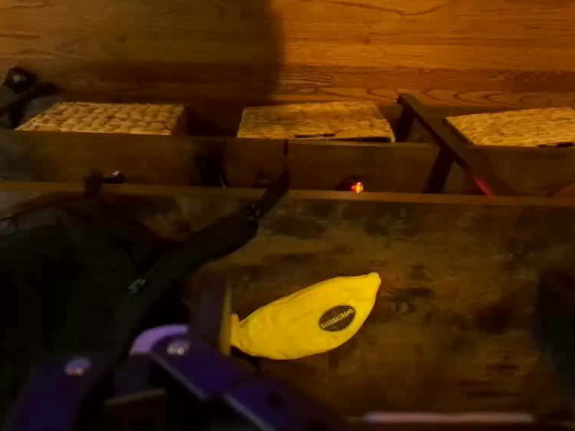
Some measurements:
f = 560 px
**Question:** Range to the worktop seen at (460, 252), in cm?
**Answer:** Its depth is about 73.4 centimetres.

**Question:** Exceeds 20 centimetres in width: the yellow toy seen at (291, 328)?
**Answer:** No

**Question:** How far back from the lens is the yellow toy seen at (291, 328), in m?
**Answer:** I'd say 0.727 metres.

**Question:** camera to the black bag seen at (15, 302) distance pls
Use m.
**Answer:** 0.669 metres.

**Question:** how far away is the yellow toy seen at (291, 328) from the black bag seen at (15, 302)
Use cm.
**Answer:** Looks like 33.5 centimetres.

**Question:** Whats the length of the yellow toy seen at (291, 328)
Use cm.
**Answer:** Approximately 19.6 centimetres.

